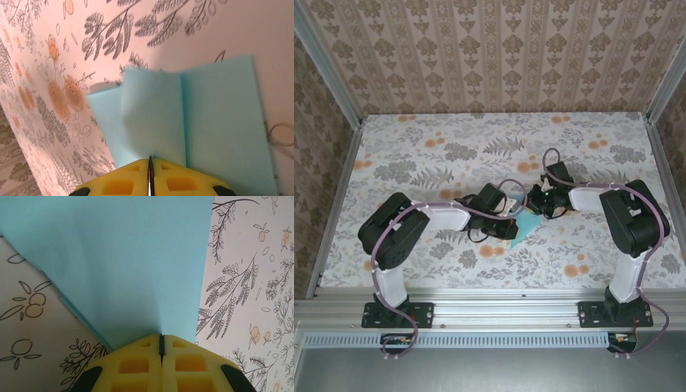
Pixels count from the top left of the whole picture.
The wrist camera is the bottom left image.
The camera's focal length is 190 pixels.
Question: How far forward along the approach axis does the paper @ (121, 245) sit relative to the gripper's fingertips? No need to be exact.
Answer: About 1 cm.

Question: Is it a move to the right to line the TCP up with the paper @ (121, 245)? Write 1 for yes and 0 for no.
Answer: 0

